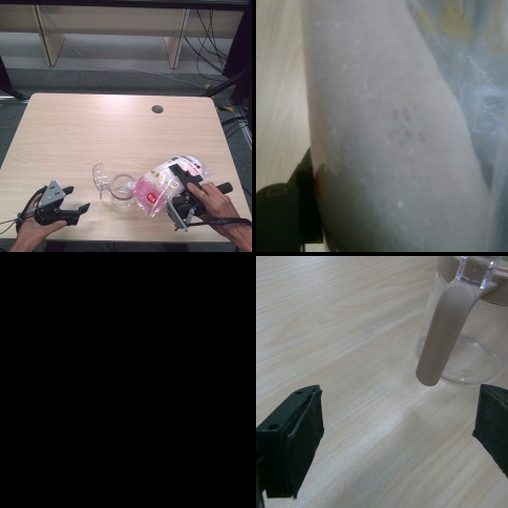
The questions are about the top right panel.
Operator: Give me the range from the camera to the point at (270, 81).
Robot: 21.8 cm.
Operator: Give me the range from the camera to the point at (263, 108).
Robot: 21.5 cm.
Operator: Give me the range from the camera to the point at (272, 176).
Robot: 23.6 cm.
Operator: Give me the range from the camera to the point at (298, 91).
Robot: 25.9 cm.
Operator: Give me the range from the camera to the point at (281, 207).
Robot: 6.4 cm.
Operator: Give me the range from the camera to the point at (286, 33).
Robot: 22.9 cm.
Operator: how far between the point at (270, 81) and the point at (281, 207)
Robot: 18.0 cm.
Operator: Can you tell how far the point at (269, 148) is from the camera?
Robot: 22.8 cm.
